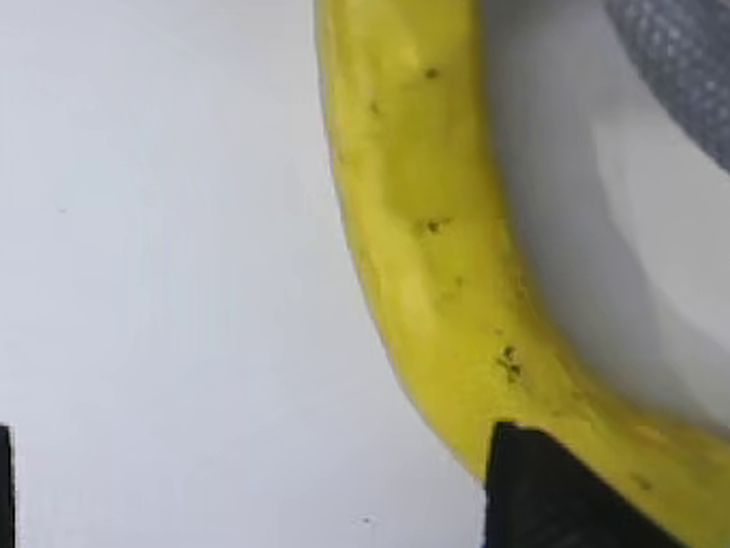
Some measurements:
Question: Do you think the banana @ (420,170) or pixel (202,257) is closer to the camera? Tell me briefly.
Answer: Closer: the banana @ (420,170)

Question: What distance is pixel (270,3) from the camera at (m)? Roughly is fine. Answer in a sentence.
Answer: It's roughly 0.25 metres from the lens.

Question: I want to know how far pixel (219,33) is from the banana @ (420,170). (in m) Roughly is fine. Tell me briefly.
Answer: approx 0.07 metres

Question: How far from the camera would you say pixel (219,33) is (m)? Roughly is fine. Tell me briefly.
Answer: Around 0.25 metres.

